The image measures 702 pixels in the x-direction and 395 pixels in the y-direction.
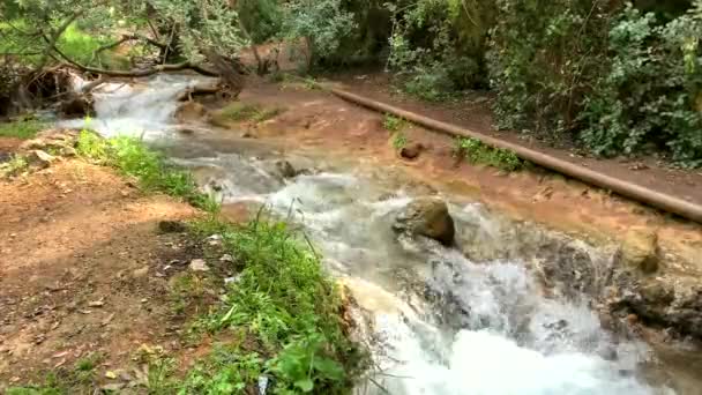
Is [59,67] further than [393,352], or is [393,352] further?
[59,67]

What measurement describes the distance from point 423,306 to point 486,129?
4.44m

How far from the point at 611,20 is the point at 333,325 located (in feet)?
19.4

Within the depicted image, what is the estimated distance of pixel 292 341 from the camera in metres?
3.63

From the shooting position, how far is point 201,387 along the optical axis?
126 inches

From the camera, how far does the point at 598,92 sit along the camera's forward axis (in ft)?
26.1

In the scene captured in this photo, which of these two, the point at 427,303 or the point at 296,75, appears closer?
the point at 427,303

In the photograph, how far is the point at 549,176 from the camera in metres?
7.61

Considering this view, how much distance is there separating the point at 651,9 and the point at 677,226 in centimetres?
346

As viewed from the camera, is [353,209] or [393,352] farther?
[353,209]

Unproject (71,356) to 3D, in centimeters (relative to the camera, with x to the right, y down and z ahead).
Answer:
(-155, 88, 344)

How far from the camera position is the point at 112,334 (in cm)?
363

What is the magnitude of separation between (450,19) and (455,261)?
5659mm

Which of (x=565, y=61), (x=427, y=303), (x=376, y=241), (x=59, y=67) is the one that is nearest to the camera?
(x=427, y=303)

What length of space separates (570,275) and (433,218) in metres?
1.46

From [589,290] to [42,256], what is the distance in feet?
15.6

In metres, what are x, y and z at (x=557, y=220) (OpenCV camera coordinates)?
(2.27, 0.25, 6.83)

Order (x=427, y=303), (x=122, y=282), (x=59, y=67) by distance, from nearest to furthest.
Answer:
(x=122, y=282) → (x=427, y=303) → (x=59, y=67)

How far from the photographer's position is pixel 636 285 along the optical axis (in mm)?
5574

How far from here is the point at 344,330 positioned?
430 centimetres

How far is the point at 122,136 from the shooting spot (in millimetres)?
8031

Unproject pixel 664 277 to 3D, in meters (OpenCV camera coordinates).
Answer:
(2.80, 0.72, 5.53)

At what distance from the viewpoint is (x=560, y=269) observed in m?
6.08
